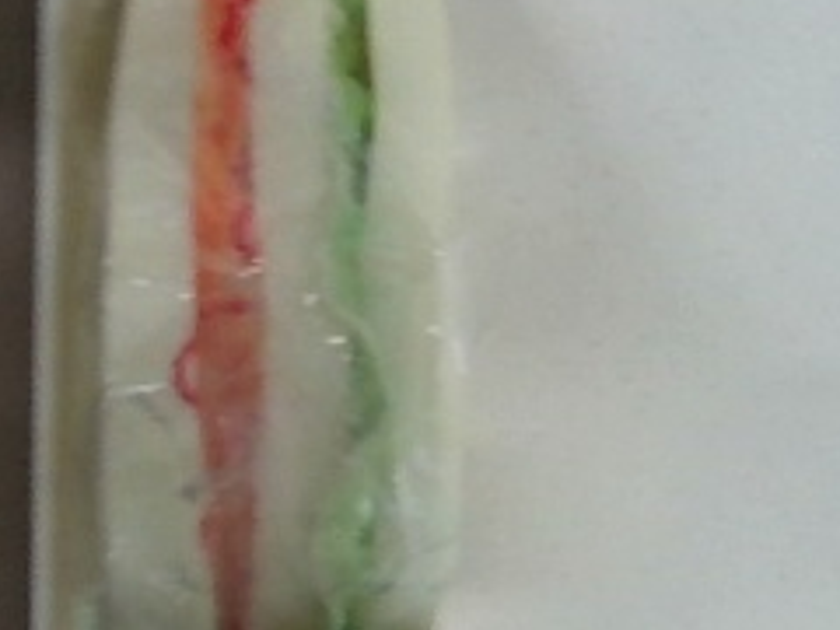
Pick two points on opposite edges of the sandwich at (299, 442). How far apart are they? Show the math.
Actual size ~ 4.0 cm
Endpoints: (97, 437), (454, 446)
Apparent size = sqrt((454 - 97)**2 + (446 - 437)**2) = 357 px
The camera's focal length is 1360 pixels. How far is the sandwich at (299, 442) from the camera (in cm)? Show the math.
Distance from the camera = focal length * actual size / apparent size = 1360 * 4.0 / 357 = 15.2 cm
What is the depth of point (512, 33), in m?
0.233
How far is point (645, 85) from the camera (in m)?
0.234
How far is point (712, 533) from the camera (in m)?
0.250
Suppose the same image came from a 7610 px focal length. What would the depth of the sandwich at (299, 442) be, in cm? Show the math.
Distance from the camera = focal length * actual size / apparent size = 7610 * 4.0 / 357 = 85.3 cm
